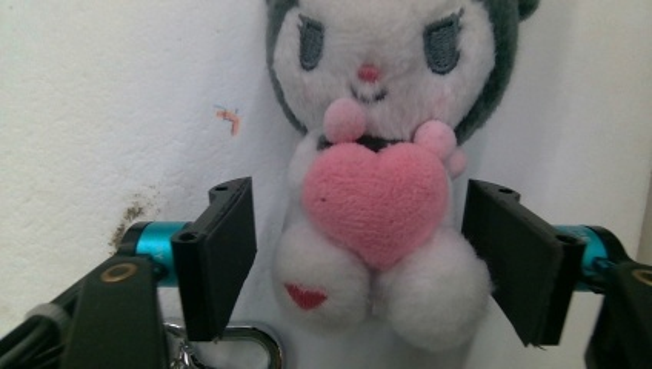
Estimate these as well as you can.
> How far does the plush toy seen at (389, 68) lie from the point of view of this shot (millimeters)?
71 mm.
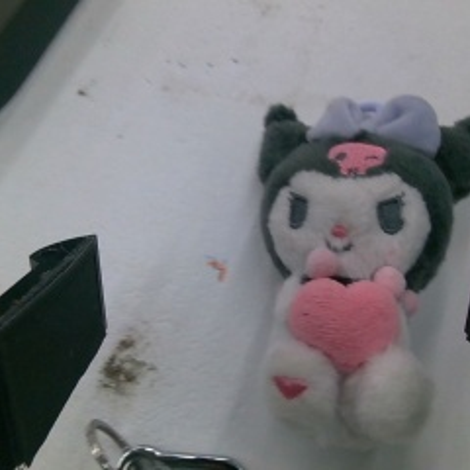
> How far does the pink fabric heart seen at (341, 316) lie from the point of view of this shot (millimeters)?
112 mm.
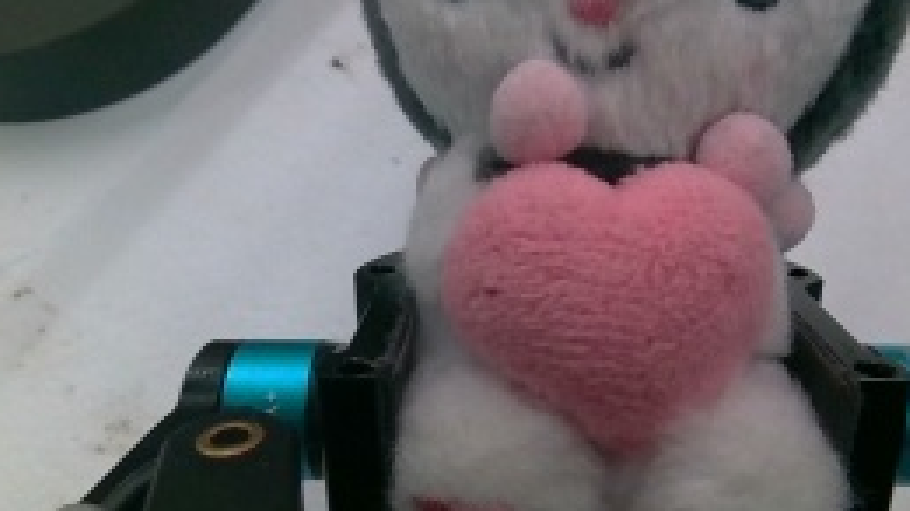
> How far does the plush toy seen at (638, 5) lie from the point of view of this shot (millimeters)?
61 mm.
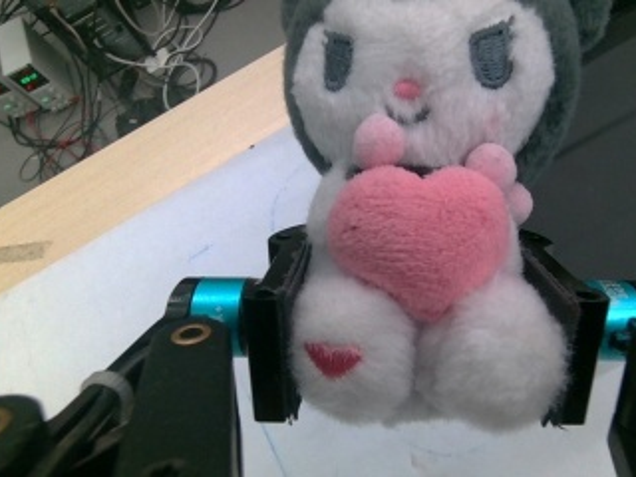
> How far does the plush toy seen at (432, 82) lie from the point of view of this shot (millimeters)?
64 mm.
